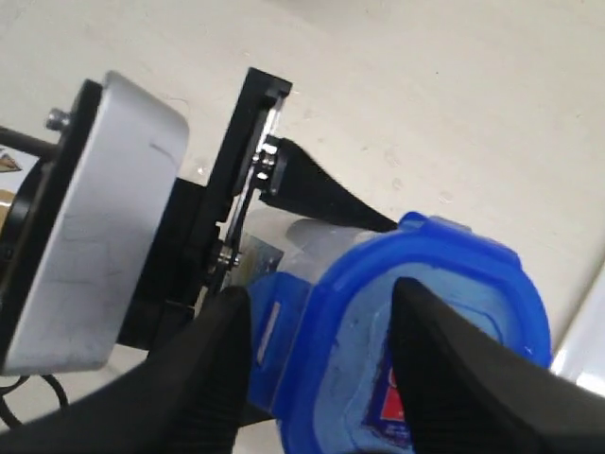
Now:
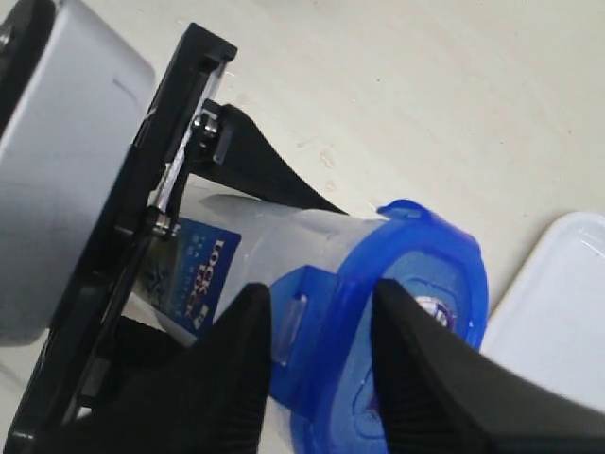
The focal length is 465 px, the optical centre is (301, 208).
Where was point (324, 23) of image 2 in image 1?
[377, 29]
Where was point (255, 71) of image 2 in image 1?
[316, 85]
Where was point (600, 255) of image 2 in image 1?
out of view
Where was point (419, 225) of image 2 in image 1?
moved
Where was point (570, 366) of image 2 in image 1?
out of view
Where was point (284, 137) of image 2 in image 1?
[347, 143]
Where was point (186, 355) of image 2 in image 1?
on the gripper
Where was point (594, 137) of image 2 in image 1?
out of view
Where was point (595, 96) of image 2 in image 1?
out of view
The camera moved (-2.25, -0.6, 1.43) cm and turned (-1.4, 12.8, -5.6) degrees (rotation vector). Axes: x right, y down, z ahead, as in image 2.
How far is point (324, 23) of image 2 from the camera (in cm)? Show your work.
In image 1: (377, 29)
Lens distortion: small
With the camera's turn undone = (377, 29) rotated by (1.4, -12.8, 5.6) degrees = (290, 22)
Disparity in x = 290 - 324 = -34 px
Pixels from centre = 290 - 301 = -11 px
Depth = (focal length * move right - pixels from centre * move ahead) / disparity = (465 * (-2.25) - (-11) * 1.43) / (-34) = (-1046.25 - (-15.73)) / (-34) = -1030.52 / (-34) = 30.3 cm
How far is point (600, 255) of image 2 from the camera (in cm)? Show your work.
In image 1: out of view, so can't triangulate
Depth ~ 30.3 cm
